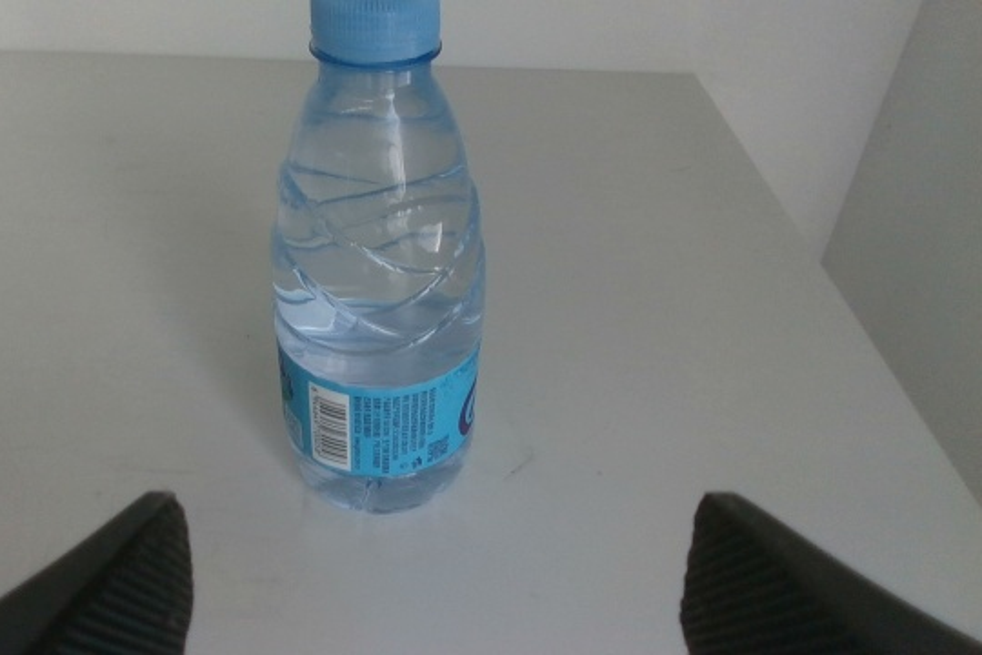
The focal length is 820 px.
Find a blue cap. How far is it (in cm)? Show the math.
Pixel: (366, 30)
Edges: (311, 31), (439, 31)
Span in the image = 439 - 311 = 128 px
Physical span ≈ 3.1 cm
Depth = focal length * physical span / span in the image = 820 * 3.1 / 128 = 19.9 cm
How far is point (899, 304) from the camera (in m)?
0.599
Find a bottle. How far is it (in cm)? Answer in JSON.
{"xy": [377, 248], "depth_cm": 21.9}
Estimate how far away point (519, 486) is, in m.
0.297
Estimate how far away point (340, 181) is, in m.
0.213
